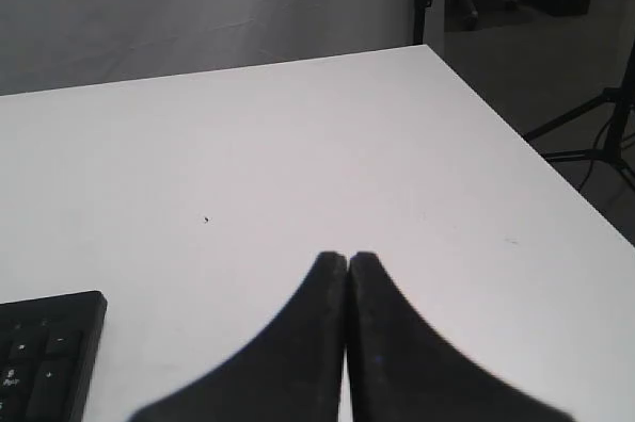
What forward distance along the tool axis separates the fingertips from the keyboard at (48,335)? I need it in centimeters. 15.5 cm or so.
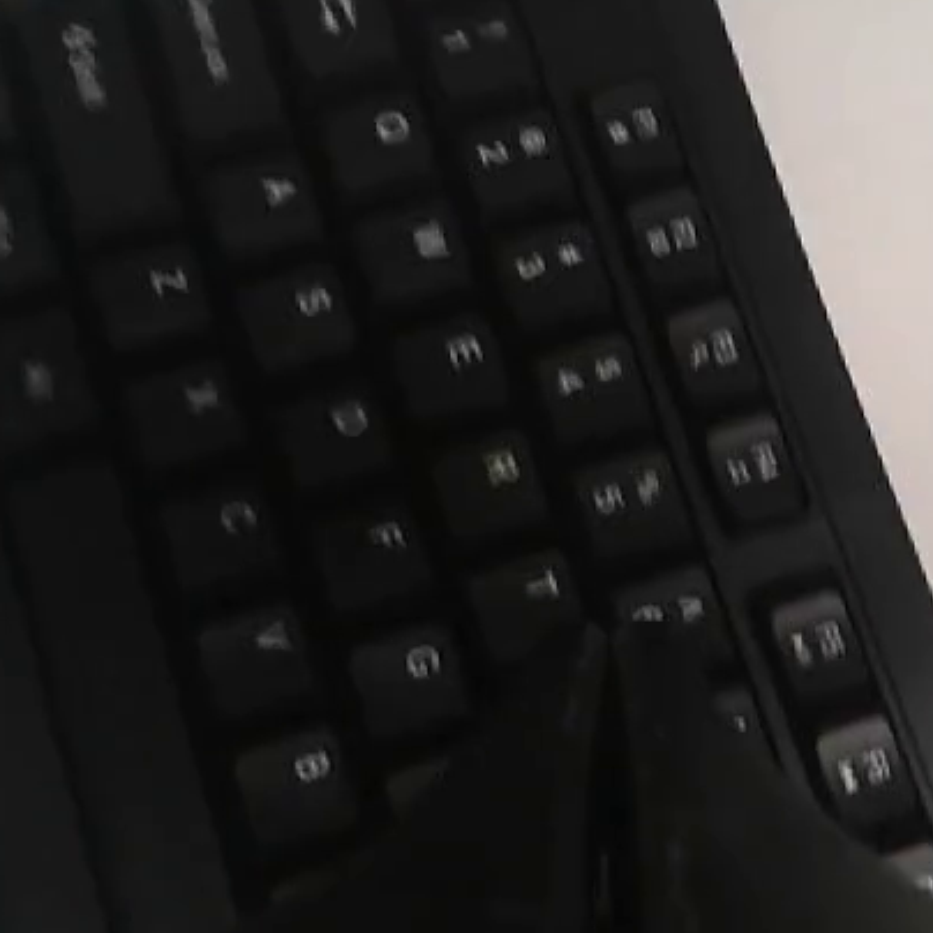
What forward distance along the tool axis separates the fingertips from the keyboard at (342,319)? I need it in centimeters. 6.2 cm or so.
